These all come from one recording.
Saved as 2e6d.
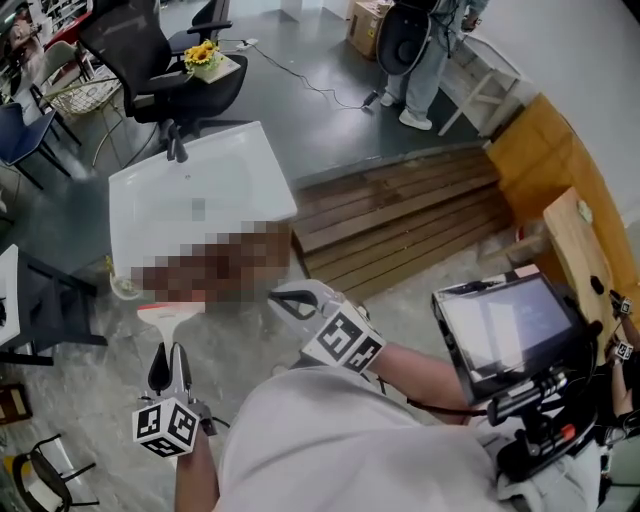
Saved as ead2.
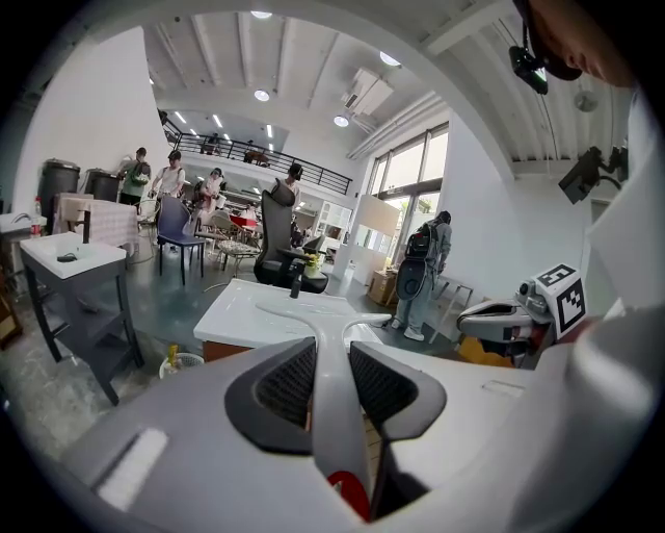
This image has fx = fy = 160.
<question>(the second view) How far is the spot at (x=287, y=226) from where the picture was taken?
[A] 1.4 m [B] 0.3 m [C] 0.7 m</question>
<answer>A</answer>
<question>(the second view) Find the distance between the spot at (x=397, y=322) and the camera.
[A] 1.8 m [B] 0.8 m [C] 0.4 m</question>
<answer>A</answer>
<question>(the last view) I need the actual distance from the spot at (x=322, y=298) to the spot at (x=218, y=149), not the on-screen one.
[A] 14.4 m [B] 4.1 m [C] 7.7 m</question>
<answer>C</answer>
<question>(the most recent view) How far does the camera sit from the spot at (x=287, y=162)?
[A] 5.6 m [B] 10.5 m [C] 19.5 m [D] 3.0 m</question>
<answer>A</answer>
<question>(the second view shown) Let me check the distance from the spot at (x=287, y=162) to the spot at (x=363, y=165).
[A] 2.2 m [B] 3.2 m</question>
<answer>B</answer>
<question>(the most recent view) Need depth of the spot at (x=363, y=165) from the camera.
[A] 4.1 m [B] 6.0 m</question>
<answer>B</answer>
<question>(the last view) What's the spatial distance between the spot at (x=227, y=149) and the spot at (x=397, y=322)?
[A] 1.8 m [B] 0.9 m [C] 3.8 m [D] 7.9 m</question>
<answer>D</answer>
